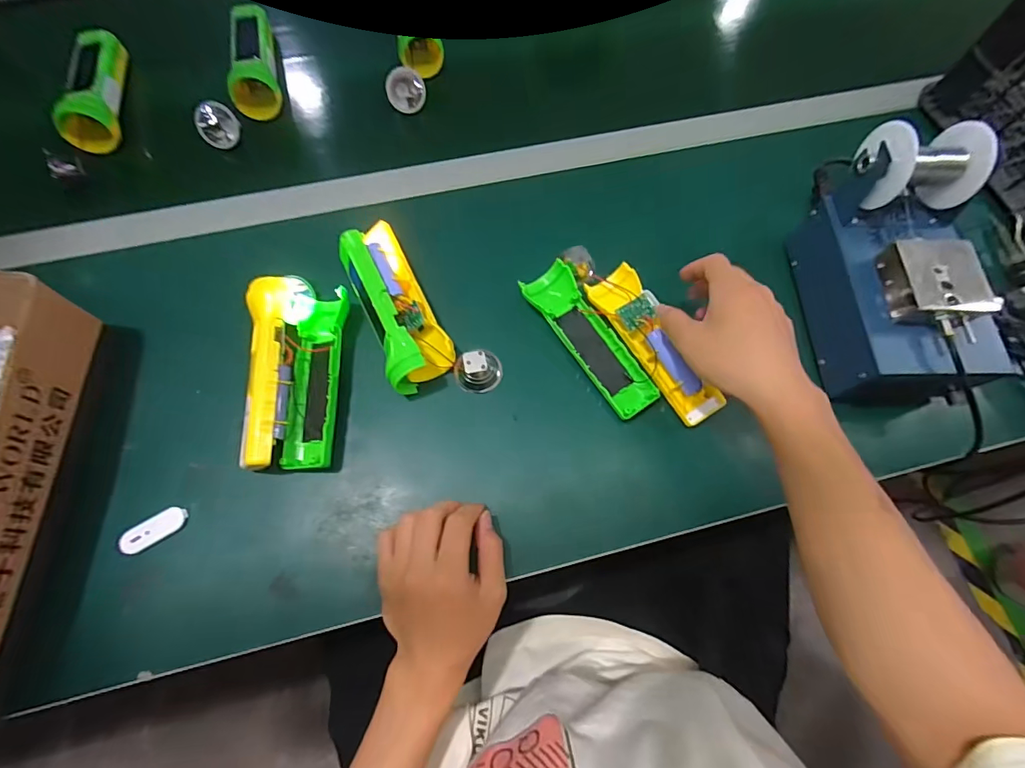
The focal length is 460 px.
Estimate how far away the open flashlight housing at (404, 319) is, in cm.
42.5
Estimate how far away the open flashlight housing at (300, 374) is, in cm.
40.0
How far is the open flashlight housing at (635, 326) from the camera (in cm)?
42.2
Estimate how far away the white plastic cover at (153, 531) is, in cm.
37.0
